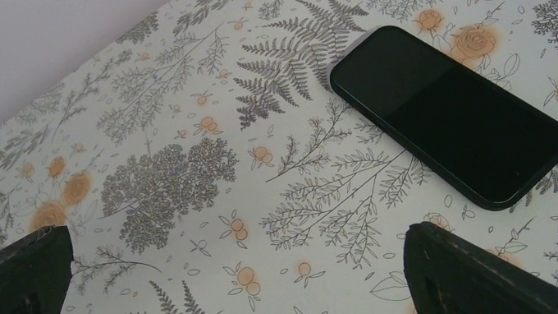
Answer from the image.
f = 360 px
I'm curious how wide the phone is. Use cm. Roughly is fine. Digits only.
8

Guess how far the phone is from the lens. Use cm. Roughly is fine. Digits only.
24

